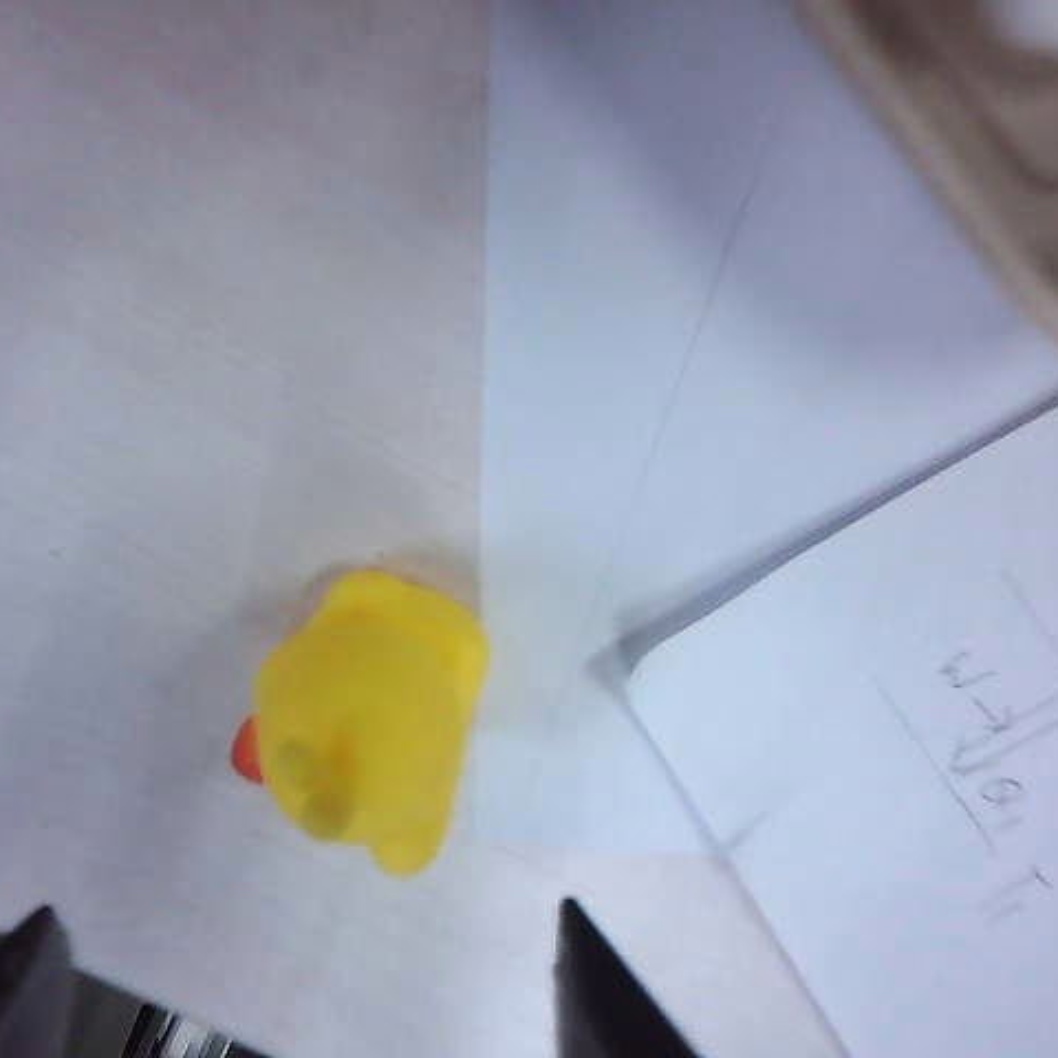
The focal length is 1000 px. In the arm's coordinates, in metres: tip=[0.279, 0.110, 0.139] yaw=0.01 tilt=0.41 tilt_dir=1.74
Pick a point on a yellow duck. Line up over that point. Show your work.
Yellow duck: pixel (353, 732)
Spot straight below the gripper: (388, 705)
Gap right in the image: about -0.005 m
Gap up in the image: about -0.003 m
Image right, in the arm's axes = (cos(yaw), sin(yaw)) = (cos(0.01), sin(0.01)) = (1.000, 0.010)
Image up, in the arm's axes = (-sin(yaw), cos(yaw)) = (-0.010, 1.000)
Move = gap right * image right + gap up * image up = -0.005 * (1.000, 0.010) + (-0.003) * (-0.010, 1.000) = (-0.005, -0.003) m
Target = tip + move = (0.279, 0.110) + (-0.005, -0.003) = (0.274, 0.107) m
Distance to move = sqrt((-0.005)^2 + (-0.003)^2) = 0.006 m
Lined up before moving (within 0.02 m)? 0.006 < 0.02, so yes
